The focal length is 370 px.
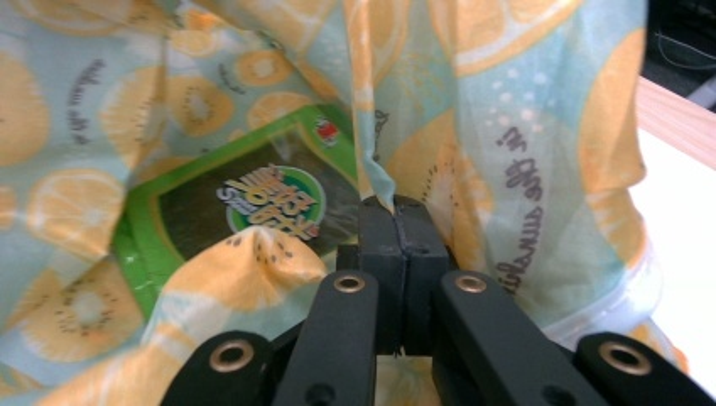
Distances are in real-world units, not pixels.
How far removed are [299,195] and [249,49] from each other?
10.3 centimetres

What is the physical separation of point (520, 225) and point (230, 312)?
76mm

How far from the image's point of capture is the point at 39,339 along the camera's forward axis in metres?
0.15

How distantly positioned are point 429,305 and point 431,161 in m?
0.04

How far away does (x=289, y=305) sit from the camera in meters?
0.11

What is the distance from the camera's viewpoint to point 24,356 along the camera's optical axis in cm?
15.0

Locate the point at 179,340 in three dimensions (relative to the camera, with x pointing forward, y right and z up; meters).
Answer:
(0.091, -0.044, -0.035)

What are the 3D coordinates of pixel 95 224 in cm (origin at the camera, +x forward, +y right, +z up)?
(17.4, -12.5, -1.0)

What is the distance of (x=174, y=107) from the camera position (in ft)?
0.69

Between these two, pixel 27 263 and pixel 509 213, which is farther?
pixel 27 263

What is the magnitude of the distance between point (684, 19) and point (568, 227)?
6.530ft

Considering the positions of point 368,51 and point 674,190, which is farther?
point 674,190

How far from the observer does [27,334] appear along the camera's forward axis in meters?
0.15

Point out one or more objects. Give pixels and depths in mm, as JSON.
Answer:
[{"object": "green snack packet", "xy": [255, 203], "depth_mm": 196}]

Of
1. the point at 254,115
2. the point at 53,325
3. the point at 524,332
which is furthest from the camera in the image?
the point at 254,115

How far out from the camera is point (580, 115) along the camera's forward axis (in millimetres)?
76

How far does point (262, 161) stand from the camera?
0.693 ft

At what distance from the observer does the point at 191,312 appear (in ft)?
0.31
